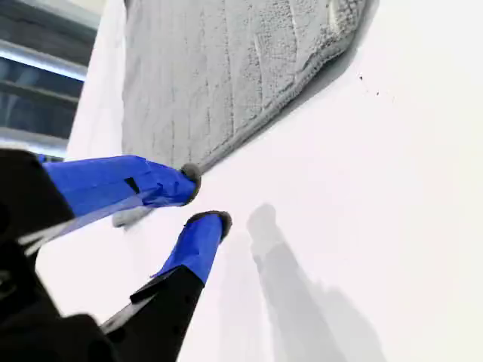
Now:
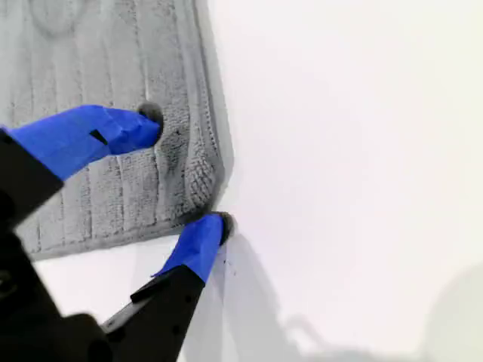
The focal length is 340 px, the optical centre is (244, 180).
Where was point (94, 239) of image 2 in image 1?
[228, 140]
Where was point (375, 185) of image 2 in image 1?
out of view
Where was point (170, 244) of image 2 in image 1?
[309, 110]
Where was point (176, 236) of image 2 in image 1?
[317, 98]
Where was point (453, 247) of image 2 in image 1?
out of view
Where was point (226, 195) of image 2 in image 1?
[382, 18]
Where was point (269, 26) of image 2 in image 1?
out of view
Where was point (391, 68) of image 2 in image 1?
out of view
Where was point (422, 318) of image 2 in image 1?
out of view
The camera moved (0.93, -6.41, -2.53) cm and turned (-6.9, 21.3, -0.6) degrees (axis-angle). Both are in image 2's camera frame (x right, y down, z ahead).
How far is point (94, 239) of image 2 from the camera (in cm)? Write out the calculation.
Same point in image 1: (228, 140)
Lens distortion: small
Without the rotation = (228, 140) rotated by (6.9, -21.3, 0.6) degrees = (91, 90)
Shift in y = 90 - 239 = -149 px
Pixels from centre = 90 - 180 = -90 px
Depth = (focal length × move down - pixels from centre × move ahead) / shift = (340 × (-6.41) - (-90) × (-2.53)) / (-149) = (-2179.4 - 227.7) / (-149) = -2407.1 / (-149) = 16.2 cm
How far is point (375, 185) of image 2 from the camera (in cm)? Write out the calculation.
Same point in image 1: out of view, so can't triangulate
Estimated depth ≈ 10.0 cm
